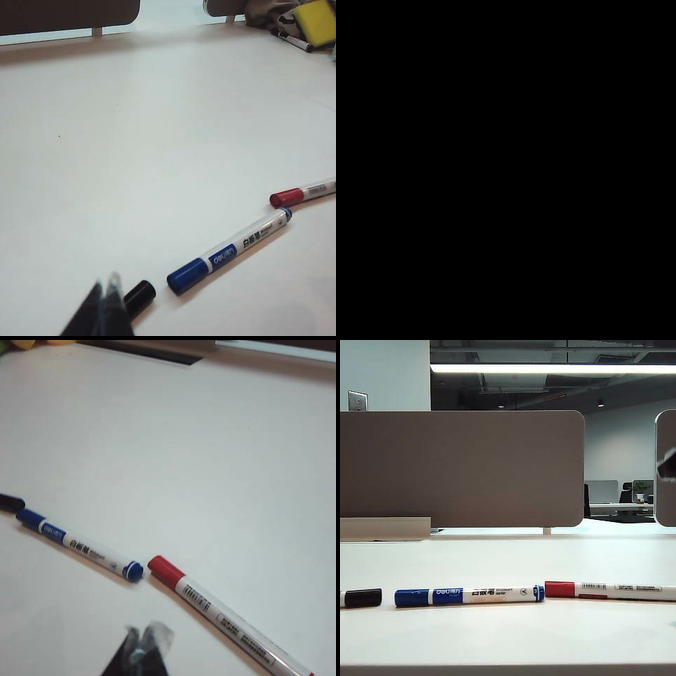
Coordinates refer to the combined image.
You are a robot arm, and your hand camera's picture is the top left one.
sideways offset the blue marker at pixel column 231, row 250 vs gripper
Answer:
It comes to 87mm right.
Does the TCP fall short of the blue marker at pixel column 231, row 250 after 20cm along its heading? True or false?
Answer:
False
